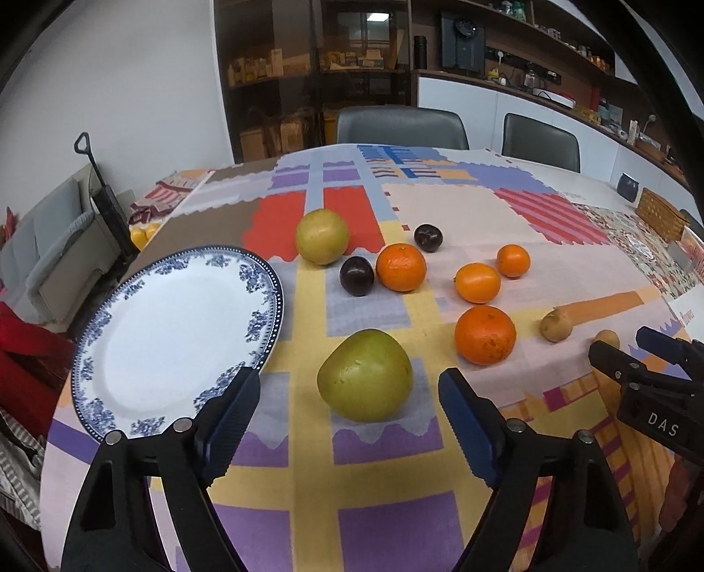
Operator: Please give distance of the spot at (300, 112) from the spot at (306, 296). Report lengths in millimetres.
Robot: roughly 1237 millimetres
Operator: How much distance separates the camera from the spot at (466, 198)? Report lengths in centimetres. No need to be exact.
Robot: The camera is 35 centimetres from the spot at (466, 198).
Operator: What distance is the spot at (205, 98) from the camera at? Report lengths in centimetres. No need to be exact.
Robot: That's 102 centimetres.
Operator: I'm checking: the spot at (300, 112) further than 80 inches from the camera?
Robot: no
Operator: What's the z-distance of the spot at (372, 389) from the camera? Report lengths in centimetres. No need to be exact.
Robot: Roughly 12 centimetres from the viewpoint.
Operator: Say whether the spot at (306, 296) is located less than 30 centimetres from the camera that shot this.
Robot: yes
